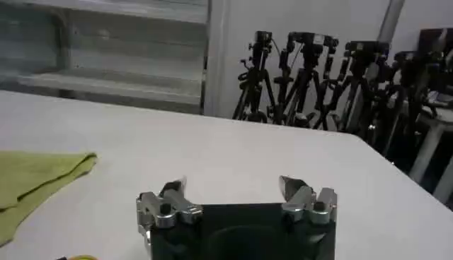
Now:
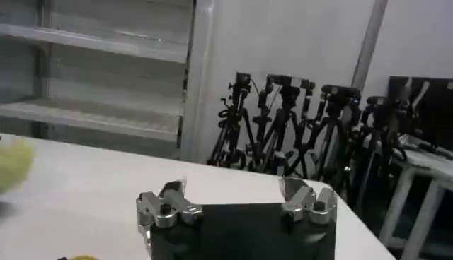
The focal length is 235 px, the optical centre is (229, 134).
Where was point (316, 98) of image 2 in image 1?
[339, 56]
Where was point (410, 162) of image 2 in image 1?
[439, 119]
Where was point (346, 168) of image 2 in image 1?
[370, 126]
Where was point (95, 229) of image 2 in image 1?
[146, 170]
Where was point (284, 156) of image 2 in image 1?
[305, 117]
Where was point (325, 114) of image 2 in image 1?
[348, 73]
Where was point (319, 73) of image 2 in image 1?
[344, 27]
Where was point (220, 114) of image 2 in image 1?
[240, 77]
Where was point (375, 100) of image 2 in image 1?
[404, 56]
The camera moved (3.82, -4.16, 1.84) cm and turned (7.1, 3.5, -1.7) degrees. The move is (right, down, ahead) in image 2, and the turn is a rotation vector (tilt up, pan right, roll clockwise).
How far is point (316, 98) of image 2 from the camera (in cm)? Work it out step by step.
Same point in image 1: (339, 56)
Lens distortion: small
Corrected for the turn = (339, 56) rotated by (-7.1, -3.5, 1.7) degrees = (321, 92)
Disparity in y = 92 - 98 = -6 px, too small to triangulate
Depth ≈ 161.3 cm
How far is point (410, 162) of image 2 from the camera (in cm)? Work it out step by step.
Same point in image 1: (439, 119)
Lens distortion: small
Corrected for the turn = (439, 119) rotated by (-7.1, -3.5, 1.7) degrees = (415, 154)
Disparity in y = 154 - 162 = -8 px, too small to triangulate
Depth ≈ 116.8 cm
